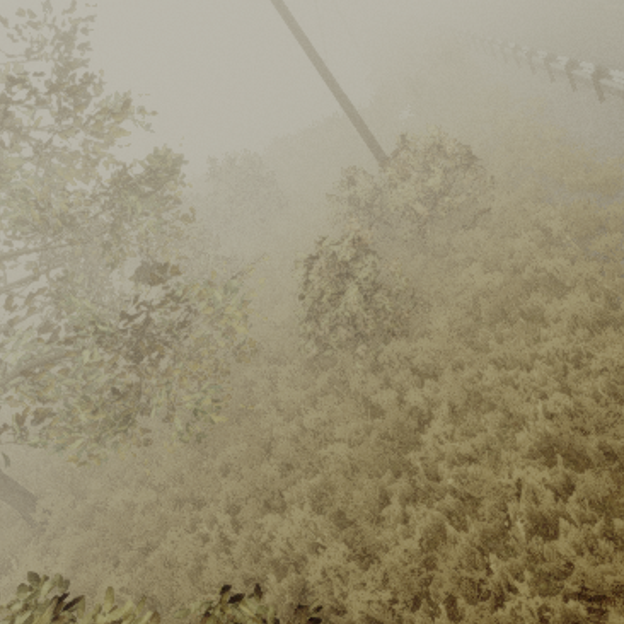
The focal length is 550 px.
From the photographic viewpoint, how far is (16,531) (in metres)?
12.2

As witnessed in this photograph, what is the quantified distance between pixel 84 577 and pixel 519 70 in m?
21.6

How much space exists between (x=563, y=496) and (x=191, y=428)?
545 centimetres

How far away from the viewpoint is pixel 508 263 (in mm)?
10220

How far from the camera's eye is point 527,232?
1027 centimetres

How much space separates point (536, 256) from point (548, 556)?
219 inches

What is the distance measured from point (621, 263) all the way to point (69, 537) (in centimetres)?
1099

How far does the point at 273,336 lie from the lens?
1274cm

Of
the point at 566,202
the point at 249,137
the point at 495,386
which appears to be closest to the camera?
the point at 495,386

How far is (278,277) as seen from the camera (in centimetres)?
1617

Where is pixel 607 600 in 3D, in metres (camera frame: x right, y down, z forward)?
(2.87, 2.76, 5.29)

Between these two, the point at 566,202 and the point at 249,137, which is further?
the point at 249,137

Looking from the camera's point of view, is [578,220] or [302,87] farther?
[302,87]

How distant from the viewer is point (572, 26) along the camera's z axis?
20915mm

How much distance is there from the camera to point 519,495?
6669 millimetres

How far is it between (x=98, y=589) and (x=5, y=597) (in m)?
3.21

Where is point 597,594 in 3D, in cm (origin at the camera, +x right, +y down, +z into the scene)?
(278, 270, 530)

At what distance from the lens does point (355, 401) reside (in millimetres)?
9142

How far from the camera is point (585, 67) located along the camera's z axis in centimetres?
1452

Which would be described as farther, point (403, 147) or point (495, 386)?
point (403, 147)

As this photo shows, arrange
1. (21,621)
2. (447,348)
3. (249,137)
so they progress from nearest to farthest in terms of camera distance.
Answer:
(21,621)
(447,348)
(249,137)
